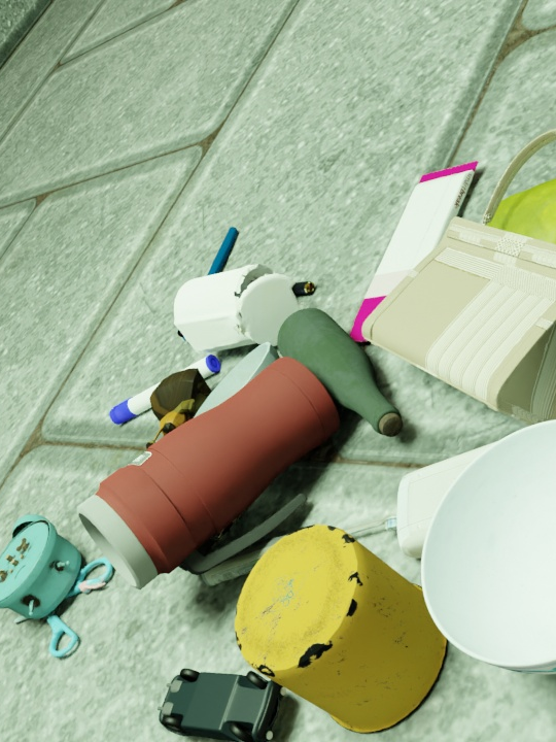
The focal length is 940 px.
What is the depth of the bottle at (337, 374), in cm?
76.6
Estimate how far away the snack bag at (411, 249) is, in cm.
84.3
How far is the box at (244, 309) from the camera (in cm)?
91.3
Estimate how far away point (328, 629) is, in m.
0.547
